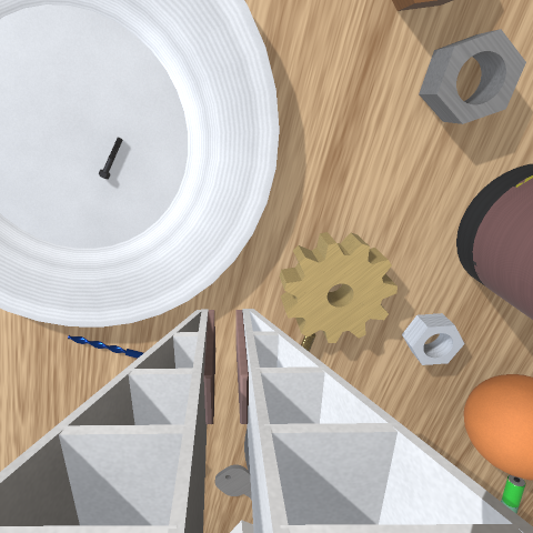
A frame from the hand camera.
how far ahead along the gripper direction is the plate at (x=39, y=132)
Give it in centimeters. Answer in a sentence.

The along-axis distance from the fingertips to the plate at (x=39, y=132) works out to 9.5 centimetres.

Find how much the plate at (x=39, y=132) is above or below the end effector axis, per the wrist camera. Give it in centimeters. Answer in a sentence.

According to the wrist camera, the plate at (x=39, y=132) sits relative to the claw's center line at 4.8 centimetres up.

Moving forward 9.3 centimetres along where it's aimed, does the hand stay short of the ball at (x=522, y=426)? Answer yes or no.

no

What move in the plane perpendicular to the gripper's axis makes the tool tip face the bolt at (x=110, y=160) head-on, in centimeters? Answer in a sentence.

In its own frame, the gripper should go toward the bolt at (x=110, y=160) by 5.4 centimetres to the left and 3.5 centimetres up.

From the wrist camera's point of view, how high or low is the nut at (x=492, y=82) relative to the gripper's aim, in centimeters? Answer in a sentence.

The up/down move of the end effector in its own frame that lines it up with the nut at (x=492, y=82) is 6.9 centimetres up.

Check the wrist cam and decide if the hand goes up or down to aim at the nut at (x=438, y=347). Answer in a sentence.

In the camera picture, the vertical way to aim at the nut at (x=438, y=347) is down.

In the approach direction, what's the distance between the fingertips and the nut at (x=438, y=347), in centimeters? Answer in a sentence.

The nut at (x=438, y=347) lies ahead of the gripper tips, along the gripper axis, by 9.8 centimetres.

